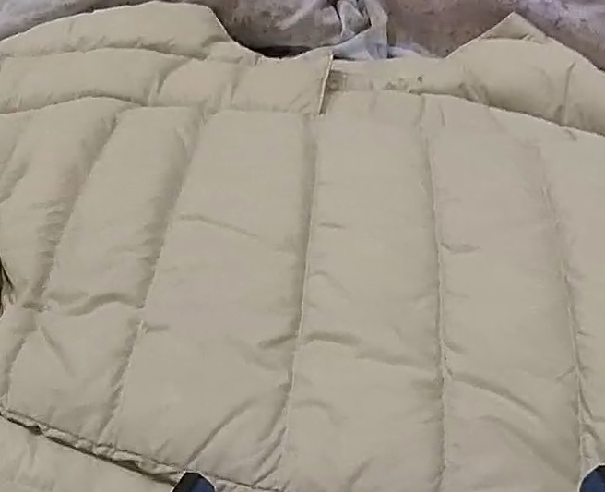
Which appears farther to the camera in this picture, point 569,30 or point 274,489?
point 569,30

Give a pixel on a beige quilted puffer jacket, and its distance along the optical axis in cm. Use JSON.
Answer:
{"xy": [362, 282], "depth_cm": 16.8}

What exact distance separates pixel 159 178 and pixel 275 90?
0.269 feet

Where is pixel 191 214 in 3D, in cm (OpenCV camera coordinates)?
(-3.8, -1.1, 19.3)

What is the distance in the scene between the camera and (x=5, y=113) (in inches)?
10.92

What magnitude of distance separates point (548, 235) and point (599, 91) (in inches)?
4.64

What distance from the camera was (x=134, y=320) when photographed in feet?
0.544

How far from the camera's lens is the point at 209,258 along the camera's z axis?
179mm

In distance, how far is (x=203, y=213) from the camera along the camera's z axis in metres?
0.193

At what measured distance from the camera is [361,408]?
0.139m

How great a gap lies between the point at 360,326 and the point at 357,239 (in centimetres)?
3.5

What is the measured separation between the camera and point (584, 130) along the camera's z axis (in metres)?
0.251

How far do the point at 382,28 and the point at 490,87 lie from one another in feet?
0.302

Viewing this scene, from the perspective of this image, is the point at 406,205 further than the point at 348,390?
Yes

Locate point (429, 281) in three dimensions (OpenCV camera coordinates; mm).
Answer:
(38, 10, 168)

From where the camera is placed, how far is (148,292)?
6.77 inches

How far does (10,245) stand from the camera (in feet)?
0.645

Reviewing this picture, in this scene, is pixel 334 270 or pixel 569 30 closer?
pixel 334 270
